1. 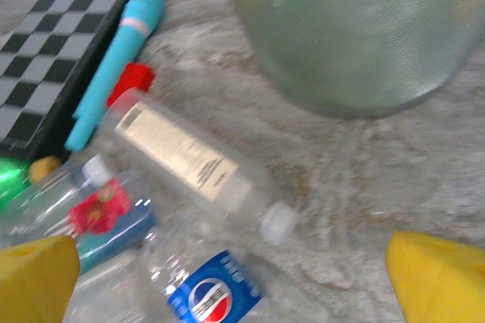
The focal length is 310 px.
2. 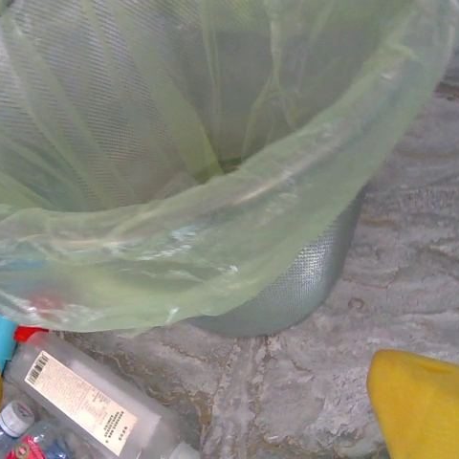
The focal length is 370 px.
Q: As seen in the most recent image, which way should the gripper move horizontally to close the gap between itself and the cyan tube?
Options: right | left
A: left
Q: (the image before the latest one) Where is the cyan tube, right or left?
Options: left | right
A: left
